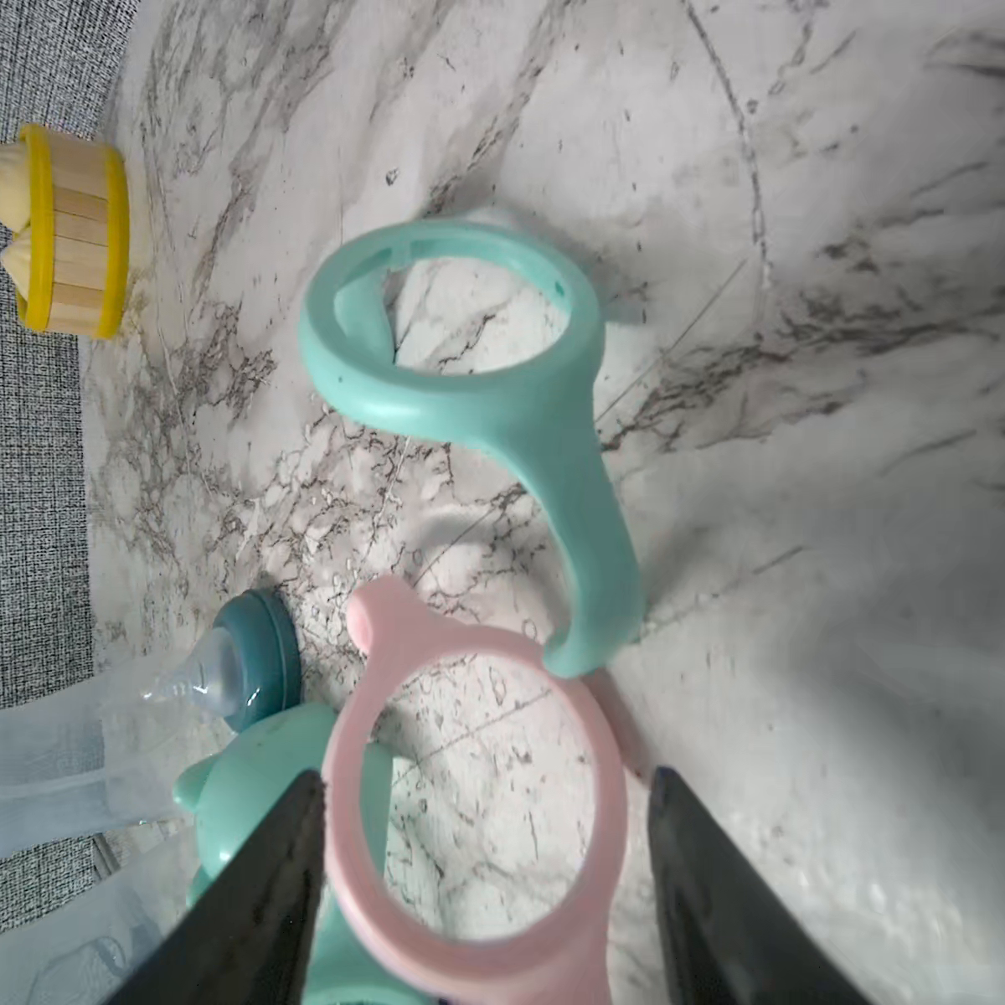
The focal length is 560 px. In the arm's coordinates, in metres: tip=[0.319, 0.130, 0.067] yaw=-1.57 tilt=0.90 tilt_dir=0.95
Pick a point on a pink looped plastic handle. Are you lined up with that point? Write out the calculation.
Pink looped plastic handle: pixel (605, 801)
Spot straight below the gripper: (653, 720)
Gap right in the picture ≈ -0.005 m
Gap up in the picture ≈ -0.016 m
Picture right, in the arm's axes = (cos(yaw), sin(yaw)) = (cos(-1.57), sin(-1.57)) = (0.001, -1.000)
Picture up, in the arm's axes = (-sin(yaw), cos(yaw)) = (1.000, 0.001)
Move = gap right × picture right + gap up × picture up = -0.005 × (0.001, -1.000) + (-0.016) × (1.000, 0.001) = (-0.016, 0.005) m
Target = tip + move = (0.319, 0.130) + (-0.016, 0.005) = (0.303, 0.135) m
Distance to move = √((-0.016)² + 0.005²) = 0.017 m
Lined up (within 0.02 m)? 0.017 < 0.02, so yes
